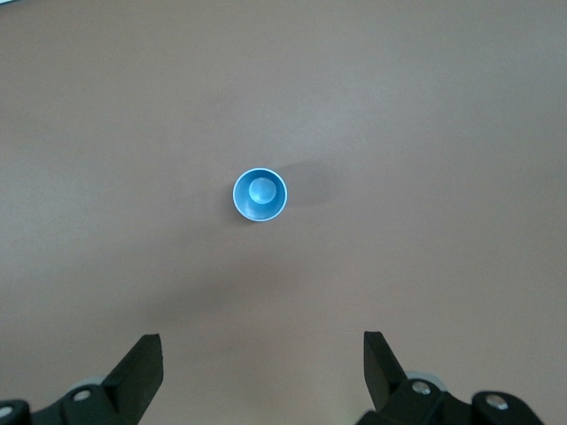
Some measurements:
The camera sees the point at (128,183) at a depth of 59.3 centimetres.
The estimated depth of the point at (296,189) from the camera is 60.0 centimetres.
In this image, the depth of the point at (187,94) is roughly 57.3 centimetres.
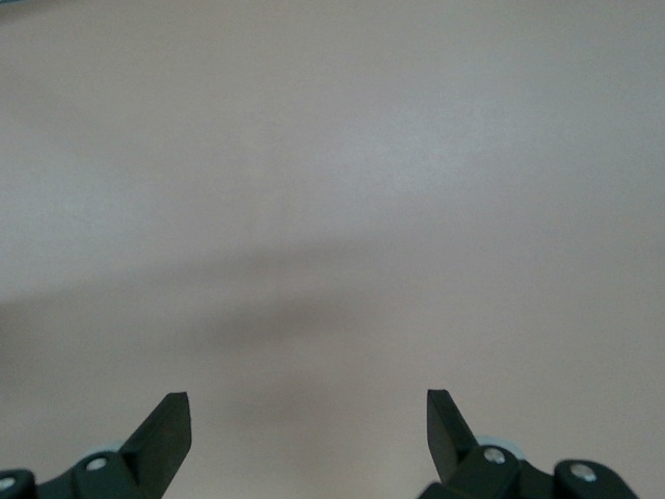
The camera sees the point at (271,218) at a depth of 58.8 centimetres.
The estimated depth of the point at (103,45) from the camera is 56.7 centimetres.
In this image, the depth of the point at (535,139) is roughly 54.9 centimetres.
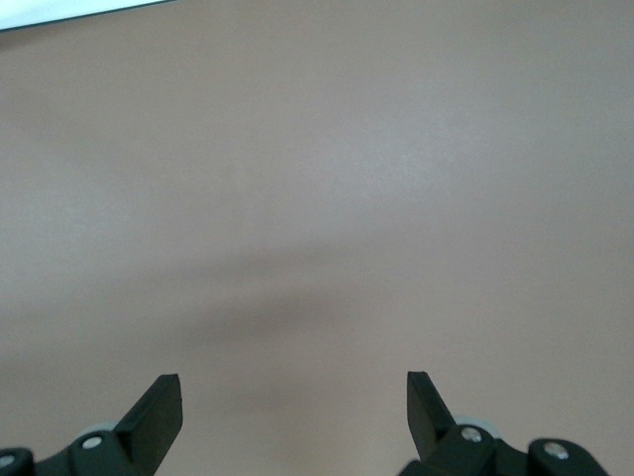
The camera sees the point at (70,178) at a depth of 62.4 centimetres.
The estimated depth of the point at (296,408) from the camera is 64.3 centimetres.
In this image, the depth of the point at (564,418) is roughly 61.6 centimetres.
